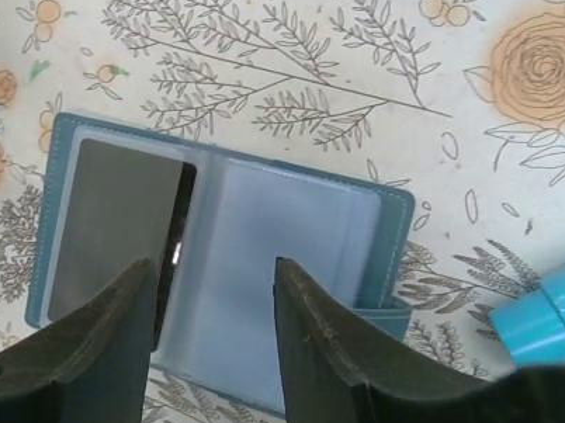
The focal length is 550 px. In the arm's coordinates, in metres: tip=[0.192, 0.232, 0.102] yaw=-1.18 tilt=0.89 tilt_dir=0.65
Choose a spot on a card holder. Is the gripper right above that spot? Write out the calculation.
Card holder: at (212, 212)
Spot straight below the gripper: (272, 247)
Gap right in the image: about -0.025 m
Gap up in the image: about 0.013 m
Image right, in the arm's axes = (cos(yaw), sin(yaw)) = (cos(-1.18), sin(-1.18)) = (0.381, -0.925)
Image up, in the arm's axes = (-sin(yaw), cos(yaw)) = (0.925, 0.381)
Move = gap right * image right + gap up * image up = -0.025 * (0.381, -0.925) + 0.013 * (0.925, 0.381) = (0.002, 0.028) m
Target = tip + move = (0.192, 0.232) + (0.002, 0.028) = (0.194, 0.260) m
Distance to move = sqrt(0.002^2 + 0.028^2) = 0.028 m
Lined up (within 0.02 m)? 0.028 >= 0.02, so no
